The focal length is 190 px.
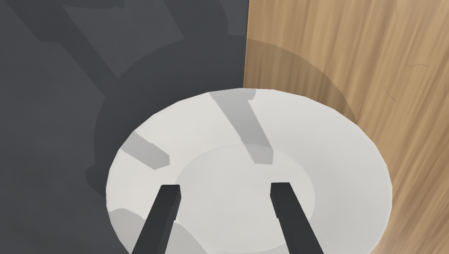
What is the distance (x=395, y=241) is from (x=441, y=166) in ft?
0.286

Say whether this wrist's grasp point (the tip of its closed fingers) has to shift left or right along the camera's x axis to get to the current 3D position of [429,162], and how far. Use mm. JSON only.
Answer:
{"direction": "right", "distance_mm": 163}

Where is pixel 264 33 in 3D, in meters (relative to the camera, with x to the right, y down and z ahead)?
(0.025, -0.060, 0.125)

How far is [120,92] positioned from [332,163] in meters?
0.168

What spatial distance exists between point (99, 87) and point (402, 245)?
1.021 feet

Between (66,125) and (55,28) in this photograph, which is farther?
(66,125)

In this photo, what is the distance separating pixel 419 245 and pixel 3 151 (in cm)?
40.0

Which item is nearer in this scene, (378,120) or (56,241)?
(378,120)

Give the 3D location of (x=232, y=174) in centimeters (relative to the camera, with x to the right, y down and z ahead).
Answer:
(0.7, 4.0, 16.4)

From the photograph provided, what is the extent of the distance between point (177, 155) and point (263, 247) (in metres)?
0.133

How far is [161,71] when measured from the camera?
13.9 cm

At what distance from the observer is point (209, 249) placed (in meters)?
0.202

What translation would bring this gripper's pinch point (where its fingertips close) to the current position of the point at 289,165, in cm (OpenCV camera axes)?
(5.2, -1.7, 1.0)

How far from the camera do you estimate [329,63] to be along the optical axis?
0.427ft

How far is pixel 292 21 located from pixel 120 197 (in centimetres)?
18.0

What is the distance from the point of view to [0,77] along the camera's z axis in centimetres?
14.7

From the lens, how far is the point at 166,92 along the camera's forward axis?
5.70 inches

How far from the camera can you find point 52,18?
0.129 m

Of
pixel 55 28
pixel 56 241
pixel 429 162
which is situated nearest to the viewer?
pixel 55 28

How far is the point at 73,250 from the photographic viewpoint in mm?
224

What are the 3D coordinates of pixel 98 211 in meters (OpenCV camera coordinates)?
(-0.128, 0.085, 0.197)

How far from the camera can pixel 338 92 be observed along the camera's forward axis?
13.7cm

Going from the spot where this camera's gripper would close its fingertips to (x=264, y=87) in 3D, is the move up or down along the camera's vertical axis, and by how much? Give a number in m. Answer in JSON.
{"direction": "up", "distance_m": 0.077}

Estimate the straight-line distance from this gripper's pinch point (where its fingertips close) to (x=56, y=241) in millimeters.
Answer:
217

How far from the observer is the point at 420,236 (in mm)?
187

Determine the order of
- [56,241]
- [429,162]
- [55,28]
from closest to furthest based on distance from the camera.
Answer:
[55,28] < [429,162] < [56,241]
